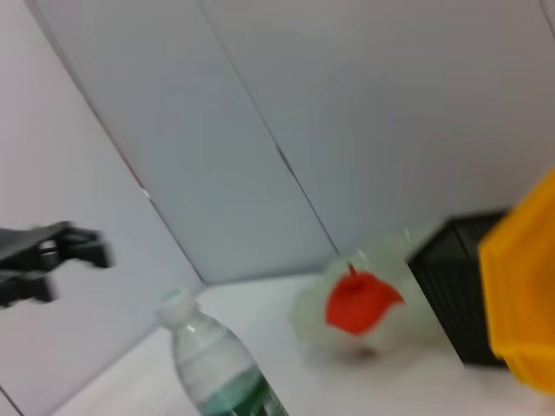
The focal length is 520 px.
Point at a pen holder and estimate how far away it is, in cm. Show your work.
Position in the image: (452, 290)
Opposite edges: (456, 352), (457, 216)
Size in pixels = √((457 − 456)² + (352 − 216)²) = 136 px
Actual size ≈ 11.3 cm
Depth = focal length × actual size ÷ size in pixels = 520 × 11.3 ÷ 136 = 43.2 cm
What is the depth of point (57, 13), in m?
0.953
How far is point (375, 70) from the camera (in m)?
0.615
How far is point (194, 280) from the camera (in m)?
1.115
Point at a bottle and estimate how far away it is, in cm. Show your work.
Position in the image: (221, 368)
Opposite edges: (181, 385), (243, 345)
Size in pixels = √((243 − 181)² + (385 − 345)²) = 74 px
Actual size ≈ 5.8 cm
Depth = focal length × actual size ÷ size in pixels = 520 × 5.8 ÷ 74 = 40.8 cm
